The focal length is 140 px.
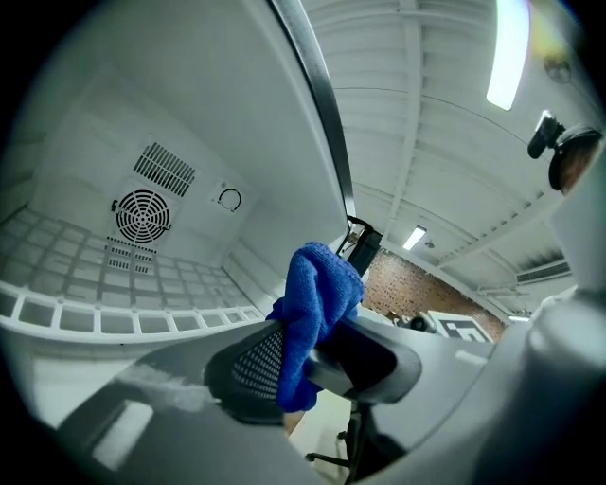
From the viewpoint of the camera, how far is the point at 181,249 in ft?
0.680

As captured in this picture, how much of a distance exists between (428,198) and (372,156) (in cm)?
109.9

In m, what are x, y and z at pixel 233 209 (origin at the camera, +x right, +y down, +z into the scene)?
(-0.149, -0.074, 0.262)

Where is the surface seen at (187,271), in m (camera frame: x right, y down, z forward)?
(-0.200, 0.041, 0.194)

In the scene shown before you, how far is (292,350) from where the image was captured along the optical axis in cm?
7.8

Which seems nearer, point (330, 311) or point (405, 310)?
point (330, 311)

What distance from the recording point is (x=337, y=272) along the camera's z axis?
0.093 m

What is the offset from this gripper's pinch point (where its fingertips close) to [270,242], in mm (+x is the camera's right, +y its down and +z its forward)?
(-75, -60, 141)

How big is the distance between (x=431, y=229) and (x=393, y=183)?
4.177ft

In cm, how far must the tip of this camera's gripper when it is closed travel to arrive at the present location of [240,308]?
15.4

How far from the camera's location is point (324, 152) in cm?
8.5

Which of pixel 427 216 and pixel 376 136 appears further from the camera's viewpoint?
pixel 427 216

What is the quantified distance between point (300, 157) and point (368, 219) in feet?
12.814

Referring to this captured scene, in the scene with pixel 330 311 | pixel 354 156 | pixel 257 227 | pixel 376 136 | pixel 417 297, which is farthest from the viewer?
pixel 417 297

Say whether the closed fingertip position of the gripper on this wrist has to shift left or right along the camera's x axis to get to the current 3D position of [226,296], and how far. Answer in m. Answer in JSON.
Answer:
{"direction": "left", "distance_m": 0.141}

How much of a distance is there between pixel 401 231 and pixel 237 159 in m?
3.778

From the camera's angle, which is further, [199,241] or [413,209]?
[413,209]

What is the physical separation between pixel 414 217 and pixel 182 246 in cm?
322.6

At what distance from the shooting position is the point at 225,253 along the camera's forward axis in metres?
0.285

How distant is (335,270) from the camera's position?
0.306 feet

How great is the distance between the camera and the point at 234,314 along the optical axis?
179 mm

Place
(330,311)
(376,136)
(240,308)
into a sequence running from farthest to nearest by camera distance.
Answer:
(376,136), (240,308), (330,311)

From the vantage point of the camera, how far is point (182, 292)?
0.150 m

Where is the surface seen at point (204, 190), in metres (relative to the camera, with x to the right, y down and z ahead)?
(-0.173, -0.094, 0.202)

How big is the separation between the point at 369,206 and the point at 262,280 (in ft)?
10.943

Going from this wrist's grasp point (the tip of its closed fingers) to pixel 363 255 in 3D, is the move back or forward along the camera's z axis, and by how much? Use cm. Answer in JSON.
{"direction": "forward", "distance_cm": 10.2}

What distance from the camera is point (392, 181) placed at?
203.9cm
